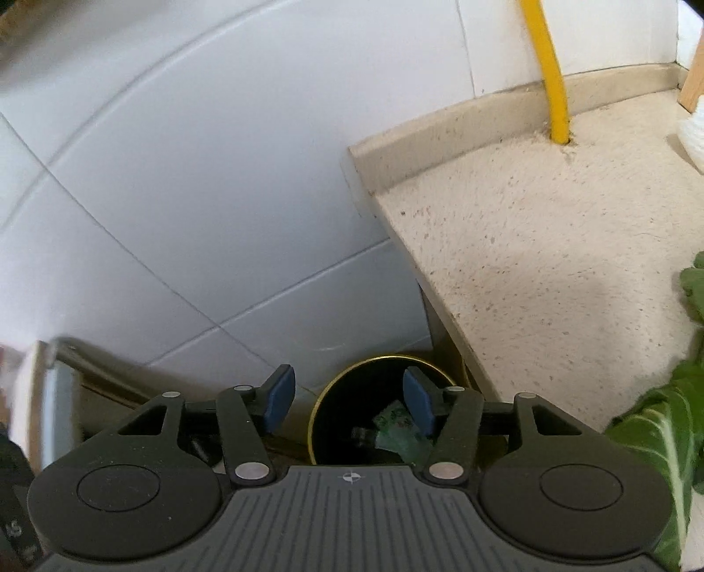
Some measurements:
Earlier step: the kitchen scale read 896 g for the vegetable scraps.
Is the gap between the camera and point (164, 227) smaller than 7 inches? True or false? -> False
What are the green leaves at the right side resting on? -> The green leaves are resting on the beige speckled countertop.
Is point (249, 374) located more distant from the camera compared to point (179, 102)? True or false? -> True
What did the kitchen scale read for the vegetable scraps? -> The kitchen scale read 896 g.
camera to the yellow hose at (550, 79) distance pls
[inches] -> The distance from the camera to the yellow hose at (550, 79) is 7.6 inches.
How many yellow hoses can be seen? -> There is one yellow hose.
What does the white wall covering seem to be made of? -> Glazed ceramic tiles
